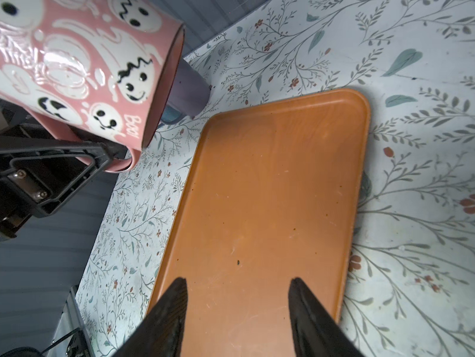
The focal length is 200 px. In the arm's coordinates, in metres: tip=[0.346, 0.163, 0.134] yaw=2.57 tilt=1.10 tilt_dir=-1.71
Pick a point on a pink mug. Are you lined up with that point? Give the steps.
Pink mug: at (81, 60)
Where the gripper would land if lowered straight down: (322, 285)
Error right in the picture ≈ -0.034 m
Error up in the picture ≈ 0.096 m
Picture right, in the arm's axes = (cos(yaw), sin(yaw)) = (cos(2.57), sin(2.57)) = (-0.841, 0.541)
Picture up, in the arm's axes = (-sin(yaw), cos(yaw)) = (-0.541, -0.841)
Move = error right * picture right + error up * picture up = -0.034 * (-0.841, 0.541) + 0.096 * (-0.541, -0.841) = (-0.023, -0.099) m
New position = tip + move = (0.346, 0.163) + (-0.023, -0.099) = (0.323, 0.064) m
Distance to move = sqrt((-0.023)^2 + (-0.099)^2) = 0.102 m
Lined up (within 0.02 m)? 0.102 >= 0.02, so no
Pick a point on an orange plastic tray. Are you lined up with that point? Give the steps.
Orange plastic tray: at (263, 226)
Where the gripper would land if lowered straight down: (322, 285)
Error right in the picture ≈ -0.059 m
Error up in the picture ≈ 0.058 m
Picture right, in the arm's axes = (cos(yaw), sin(yaw)) = (cos(2.57), sin(2.57)) = (-0.841, 0.541)
Picture up, in the arm's axes = (-sin(yaw), cos(yaw)) = (-0.541, -0.841)
Move = error right * picture right + error up * picture up = -0.059 * (-0.841, 0.541) + 0.058 * (-0.541, -0.841) = (0.018, -0.081) m
New position = tip + move = (0.346, 0.163) + (0.018, -0.081) = (0.364, 0.082) m
Distance to move = sqrt(0.018^2 + (-0.081)^2) = 0.083 m
Lined up (within 0.02 m)? 0.083 >= 0.02, so no
